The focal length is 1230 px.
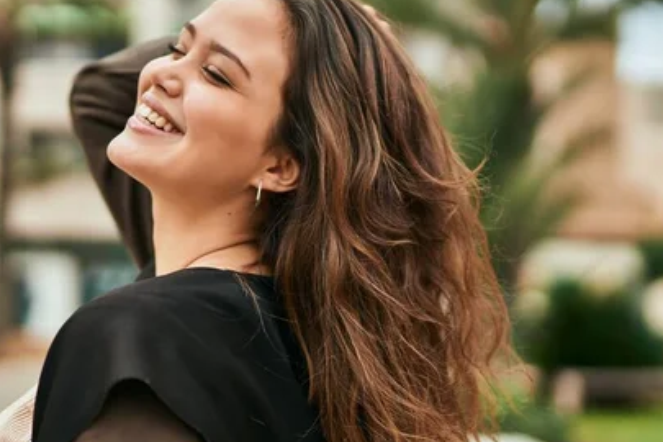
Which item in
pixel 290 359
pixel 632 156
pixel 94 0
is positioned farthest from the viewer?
pixel 632 156

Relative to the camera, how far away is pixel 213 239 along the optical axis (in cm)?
160

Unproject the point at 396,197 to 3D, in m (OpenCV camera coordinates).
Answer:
(0.09, -0.03, 1.62)

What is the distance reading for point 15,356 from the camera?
25.5m

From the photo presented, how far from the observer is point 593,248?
22660mm

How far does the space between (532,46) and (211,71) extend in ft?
43.3

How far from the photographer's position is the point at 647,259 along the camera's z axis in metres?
17.6

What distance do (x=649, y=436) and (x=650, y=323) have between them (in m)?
3.75

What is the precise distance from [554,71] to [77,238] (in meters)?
15.9

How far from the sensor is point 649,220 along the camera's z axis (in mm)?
21267

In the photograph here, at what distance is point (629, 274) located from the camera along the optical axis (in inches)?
723

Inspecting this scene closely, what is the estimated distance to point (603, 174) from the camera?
23458 millimetres

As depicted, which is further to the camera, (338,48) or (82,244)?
(82,244)

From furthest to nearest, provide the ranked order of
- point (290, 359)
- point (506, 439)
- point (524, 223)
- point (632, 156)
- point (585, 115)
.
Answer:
point (632, 156) > point (585, 115) > point (524, 223) > point (506, 439) > point (290, 359)

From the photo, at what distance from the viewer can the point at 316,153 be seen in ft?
5.13

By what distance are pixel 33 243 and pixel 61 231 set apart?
3.93ft

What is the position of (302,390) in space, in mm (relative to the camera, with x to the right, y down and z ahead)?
(-36, 206, 1493)

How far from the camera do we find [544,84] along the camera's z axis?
24679 millimetres

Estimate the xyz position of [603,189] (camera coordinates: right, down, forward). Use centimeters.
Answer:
(485, -57, 2201)

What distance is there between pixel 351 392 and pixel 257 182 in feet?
0.97

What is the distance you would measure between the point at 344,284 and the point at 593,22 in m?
13.1

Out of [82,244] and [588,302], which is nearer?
[588,302]

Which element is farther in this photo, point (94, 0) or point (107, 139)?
point (94, 0)
